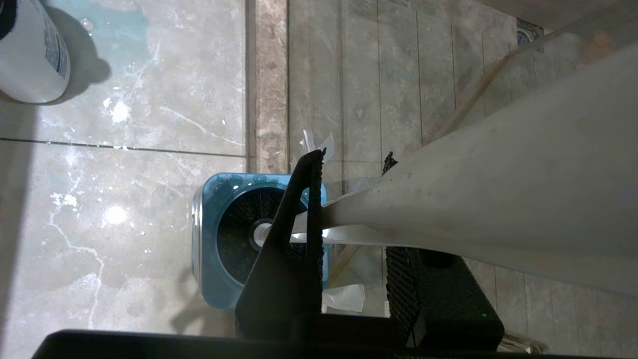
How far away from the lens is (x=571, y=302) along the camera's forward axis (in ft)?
2.175

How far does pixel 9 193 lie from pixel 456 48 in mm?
688

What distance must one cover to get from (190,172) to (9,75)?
0.179 metres

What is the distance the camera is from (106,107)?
0.360 metres

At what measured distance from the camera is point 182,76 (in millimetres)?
399

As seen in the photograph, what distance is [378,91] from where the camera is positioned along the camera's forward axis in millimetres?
510

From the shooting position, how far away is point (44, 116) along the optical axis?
334 mm

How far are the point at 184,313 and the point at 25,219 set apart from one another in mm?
189

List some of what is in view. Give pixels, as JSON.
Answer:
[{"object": "toilet brush", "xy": [449, 200]}]

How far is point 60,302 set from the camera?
325 mm

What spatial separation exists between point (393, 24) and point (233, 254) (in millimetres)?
476

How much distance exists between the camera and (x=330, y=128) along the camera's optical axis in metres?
0.466

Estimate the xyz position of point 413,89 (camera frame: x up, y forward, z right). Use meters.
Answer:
(0.154, 0.543, 0.157)

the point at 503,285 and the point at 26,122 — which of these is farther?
the point at 503,285

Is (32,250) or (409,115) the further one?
(409,115)

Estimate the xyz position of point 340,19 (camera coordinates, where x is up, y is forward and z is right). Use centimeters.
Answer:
(24.8, 49.4, 3.0)

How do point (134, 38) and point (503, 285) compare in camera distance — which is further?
point (503, 285)

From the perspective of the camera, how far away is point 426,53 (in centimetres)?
56.6
